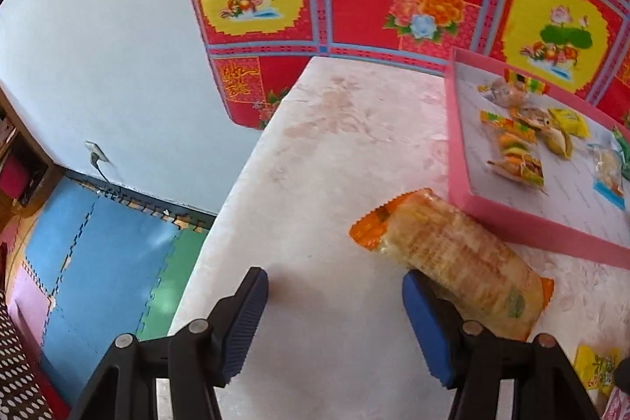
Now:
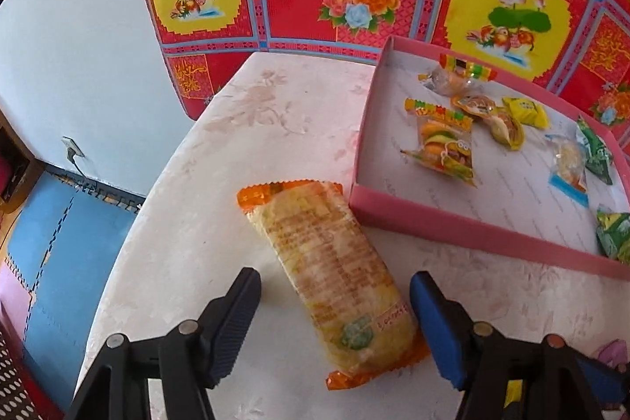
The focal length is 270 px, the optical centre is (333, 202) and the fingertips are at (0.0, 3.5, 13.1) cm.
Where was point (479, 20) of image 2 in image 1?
[532, 37]
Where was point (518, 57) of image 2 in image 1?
[563, 71]
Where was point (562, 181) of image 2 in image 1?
[604, 186]
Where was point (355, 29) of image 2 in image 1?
[420, 39]
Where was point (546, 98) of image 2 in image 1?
[587, 109]
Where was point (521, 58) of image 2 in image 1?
[566, 71]
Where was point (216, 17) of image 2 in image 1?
[274, 19]
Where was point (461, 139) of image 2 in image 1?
[531, 150]
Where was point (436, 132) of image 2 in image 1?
[511, 143]
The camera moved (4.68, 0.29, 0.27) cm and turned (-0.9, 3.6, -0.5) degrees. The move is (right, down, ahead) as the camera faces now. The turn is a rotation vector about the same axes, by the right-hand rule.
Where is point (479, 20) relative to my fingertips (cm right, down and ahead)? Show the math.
Match in image 1: (532, 37)
Lens distortion: too large to triangulate
Depth by eye ≈ 16.3 cm
Right of the camera ≈ 12.2 cm
Down from the camera ≈ -15.2 cm
Offset = (right, down, depth) − fingertips = (12.2, -15.2, 16.3) − (0.0, 3.5, 13.1) = (12.2, -18.7, 3.2) cm
Between the fingers? no
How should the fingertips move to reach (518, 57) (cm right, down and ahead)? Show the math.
Match in image 1: (563, 71)
Lens distortion: too large to triangulate
Depth by eye ≈ 17.5 cm
Right of the camera ≈ 16.7 cm
Down from the camera ≈ -13.1 cm
Offset = (right, down, depth) − fingertips = (16.7, -13.1, 17.5) − (0.0, 3.5, 13.1) = (16.7, -16.6, 4.4) cm
Between the fingers? no
